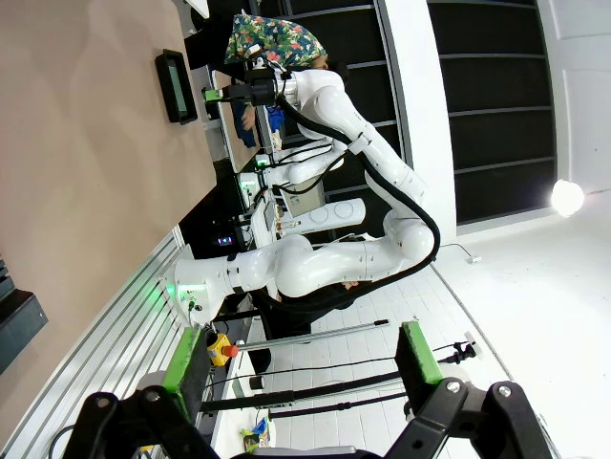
1. Relative to point (175, 258), how far back does point (452, 210) sit? Say it as you would aloud.
three hundred eighty-four centimetres
2. What is the distance between the camera and point (421, 86)? Say it as you would aloud.
four hundred twenty-one centimetres
3. Point (516, 377) is how far from the camera? Say it as you would aloud.
two hundred forty-four centimetres
4. does the camera sit more than 740 centimetres from point (352, 168)
no
5. Please report the distance between the lens and point (84, 116). Say it as you would aloud.
forty centimetres
